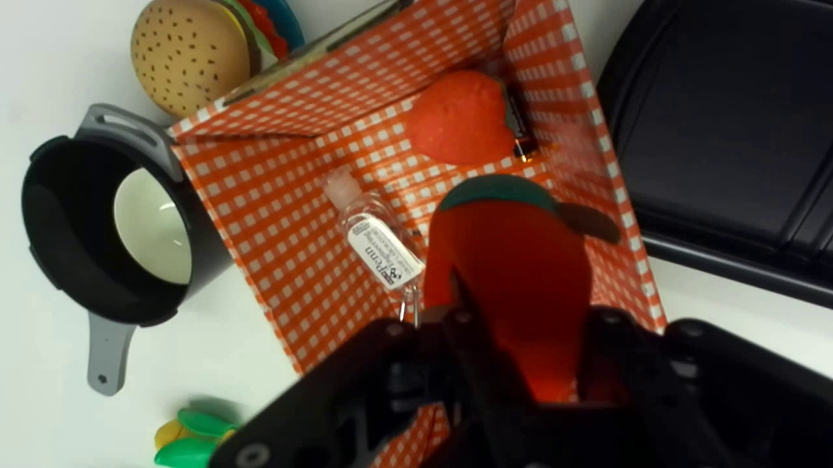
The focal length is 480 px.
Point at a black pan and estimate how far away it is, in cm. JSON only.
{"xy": [104, 227], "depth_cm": 32.8}
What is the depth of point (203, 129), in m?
0.228
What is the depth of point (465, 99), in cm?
22.7
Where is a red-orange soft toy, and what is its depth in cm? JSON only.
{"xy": [458, 116], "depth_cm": 22.9}
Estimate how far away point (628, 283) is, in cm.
21.4
